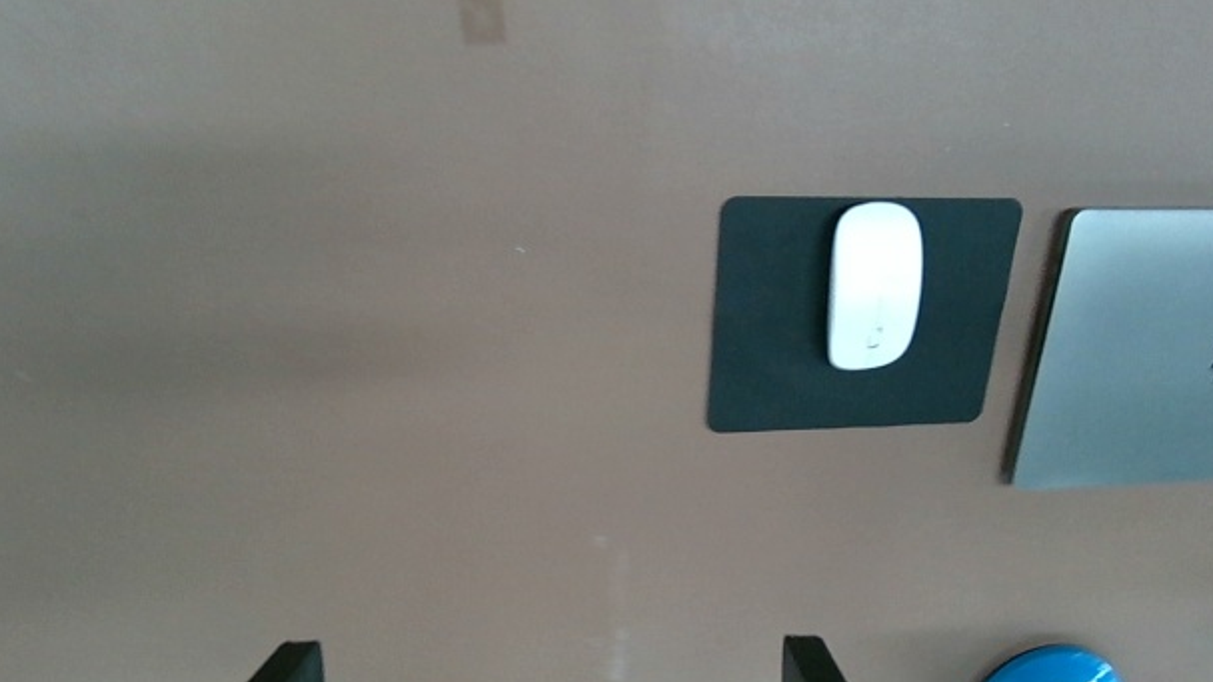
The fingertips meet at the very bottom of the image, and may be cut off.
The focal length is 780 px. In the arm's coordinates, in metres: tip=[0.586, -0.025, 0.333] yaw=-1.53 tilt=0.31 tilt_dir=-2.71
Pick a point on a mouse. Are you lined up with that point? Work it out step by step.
Mouse: at (876, 251)
Where the gripper would land: (521, 264)
Error right in the picture ~ 0.221 m
Error up in the picture ~ 0.001 m
Picture right, in the arm's axes = (cos(yaw), sin(yaw)) = (cos(-1.53), sin(-1.53)) = (0.041, -0.999)
Picture up, in the arm's axes = (-sin(yaw), cos(yaw)) = (0.999, 0.041)
Move = error right * picture right + error up * picture up = 0.221 * (0.041, -0.999) + 0.001 * (0.999, 0.041) = (0.010, -0.221) m
Target = tip + move = (0.586, -0.025) + (0.010, -0.221) = (0.596, -0.246) m
Distance to move = sqrt(0.010**2 + (-0.221)**2) = 0.221 m
Lined up (within 0.02 m)? 0.221 >= 0.02, so no
